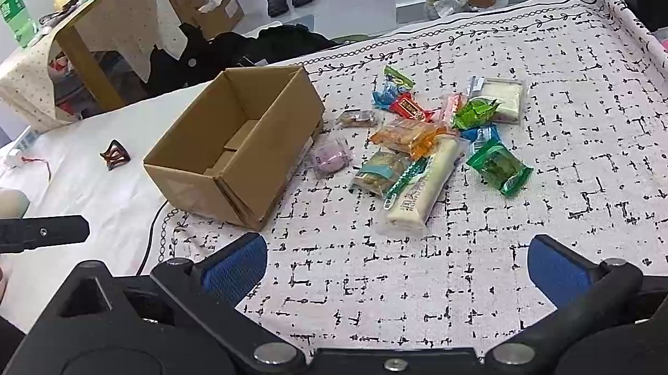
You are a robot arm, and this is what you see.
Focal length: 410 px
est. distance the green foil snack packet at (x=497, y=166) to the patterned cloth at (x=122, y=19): 1406 mm
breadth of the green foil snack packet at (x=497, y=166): 39 mm
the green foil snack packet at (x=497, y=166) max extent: 59 mm
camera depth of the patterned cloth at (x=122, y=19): 1174 mm
